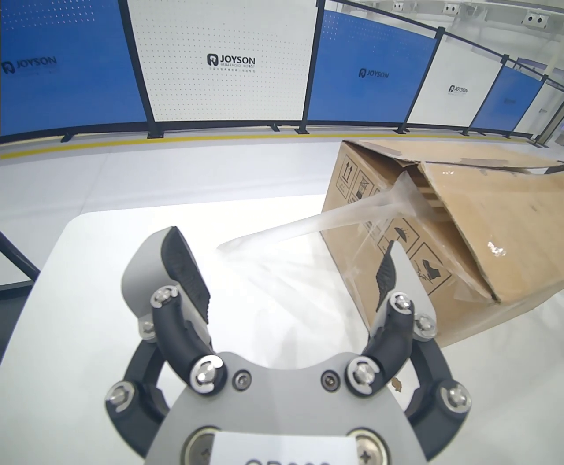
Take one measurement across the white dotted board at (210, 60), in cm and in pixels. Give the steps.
Real span ~ 143.6 cm
Opposite edges: (140, 60), (309, 60)
Span in the image = 309 - 140 = 169 px
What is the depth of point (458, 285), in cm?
14.3
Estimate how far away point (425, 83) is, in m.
2.43
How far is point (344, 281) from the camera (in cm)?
31.1
